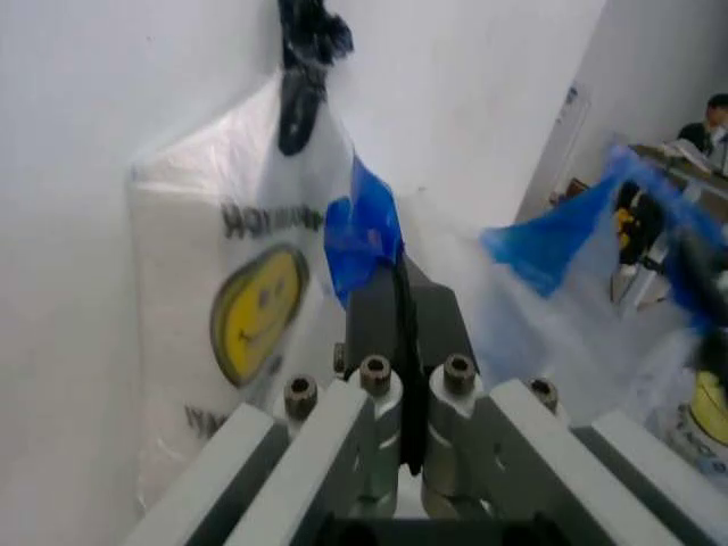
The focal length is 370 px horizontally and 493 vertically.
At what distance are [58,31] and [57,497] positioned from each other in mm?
380

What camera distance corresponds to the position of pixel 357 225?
0.147 metres

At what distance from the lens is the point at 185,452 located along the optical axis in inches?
14.58

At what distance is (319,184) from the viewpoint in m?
0.420

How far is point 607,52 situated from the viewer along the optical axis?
293.8cm

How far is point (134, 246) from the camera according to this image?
13.70 inches

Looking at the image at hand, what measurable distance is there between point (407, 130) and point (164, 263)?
31.3 centimetres

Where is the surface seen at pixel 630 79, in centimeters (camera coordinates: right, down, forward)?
(232.0, -128.9, 317.4)

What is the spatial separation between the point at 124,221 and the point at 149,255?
0.108 ft

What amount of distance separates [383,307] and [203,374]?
1.002 feet

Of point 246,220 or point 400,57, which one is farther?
point 400,57

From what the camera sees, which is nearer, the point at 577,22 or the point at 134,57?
the point at 134,57

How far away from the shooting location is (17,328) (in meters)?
0.330

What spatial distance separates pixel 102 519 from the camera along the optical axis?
1.524 feet

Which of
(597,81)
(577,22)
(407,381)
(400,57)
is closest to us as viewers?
(407,381)

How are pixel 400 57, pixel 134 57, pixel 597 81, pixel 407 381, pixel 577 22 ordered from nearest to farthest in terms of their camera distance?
pixel 407 381
pixel 134 57
pixel 400 57
pixel 577 22
pixel 597 81

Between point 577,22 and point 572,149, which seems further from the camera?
point 572,149

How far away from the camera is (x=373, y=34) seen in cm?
40.4

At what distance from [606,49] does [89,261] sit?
143.12 inches

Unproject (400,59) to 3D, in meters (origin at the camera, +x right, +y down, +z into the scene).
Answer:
(0.045, -0.193, 0.435)

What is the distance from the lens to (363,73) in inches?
16.35

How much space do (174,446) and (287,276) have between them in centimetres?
17.4

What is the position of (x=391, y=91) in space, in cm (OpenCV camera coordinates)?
(3.5, -16.9, 44.7)
